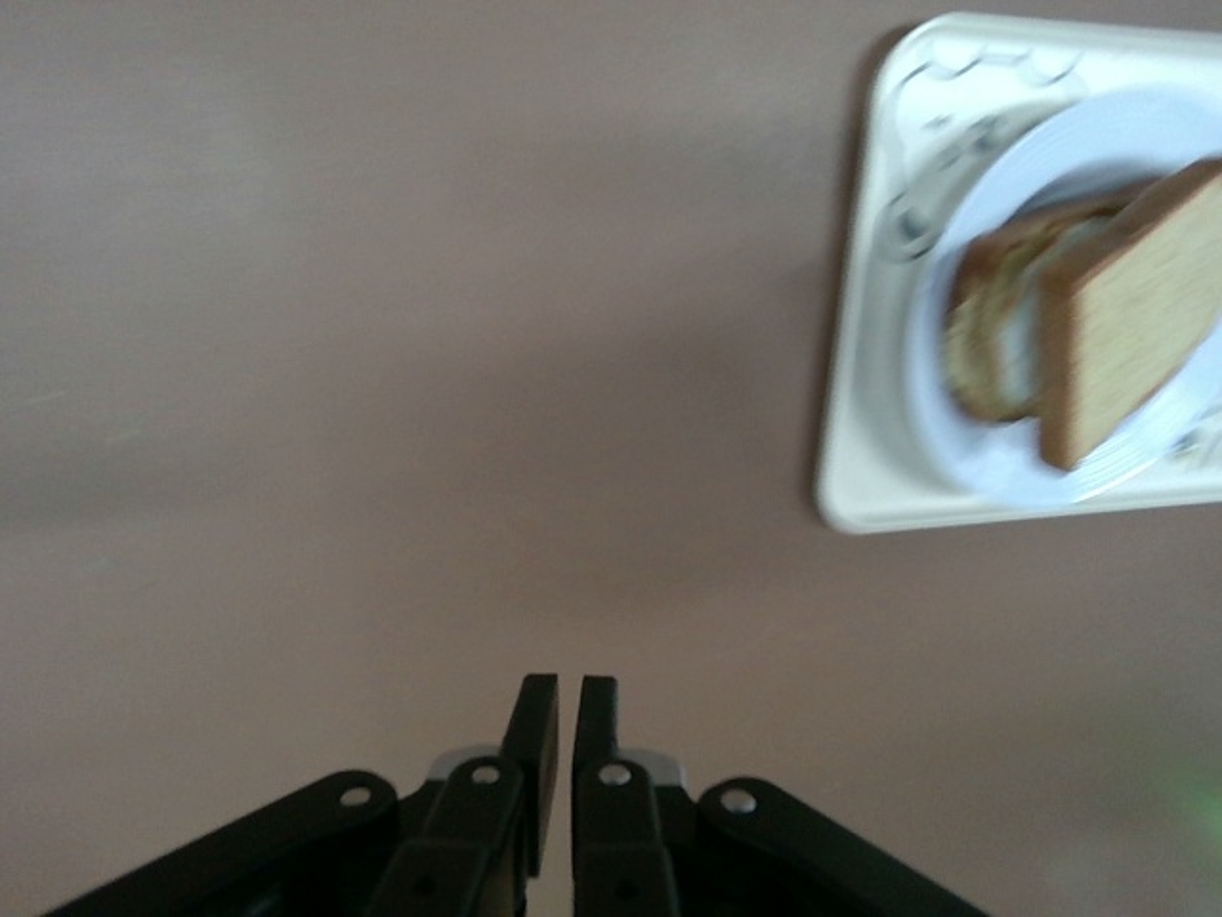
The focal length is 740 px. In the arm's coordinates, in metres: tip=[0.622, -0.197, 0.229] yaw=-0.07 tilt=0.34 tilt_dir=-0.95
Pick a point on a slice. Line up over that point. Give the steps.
Slice: pixel (1127, 316)
Where the gripper would land: (495, 438)
Offset right in the picture ≈ 0.277 m
Offset up in the picture ≈ 0.062 m
Picture right, in the arm's axes = (cos(yaw), sin(yaw)) = (cos(-0.07), sin(-0.07)) = (0.998, -0.070)
Picture up, in the arm's axes = (-sin(yaw), cos(yaw)) = (0.070, 0.998)
Move = offset right * picture right + offset up * picture up = 0.277 * (0.998, -0.070) + 0.062 * (0.070, 0.998) = (0.281, 0.042) m
Target = tip + move = (0.622, -0.197) + (0.281, 0.042) = (0.903, -0.155) m
Length of the move = sqrt(0.281^2 + 0.042^2) = 0.284 m
Lined up before the move (within 0.02 m)? 0.284 >= 0.02, so no
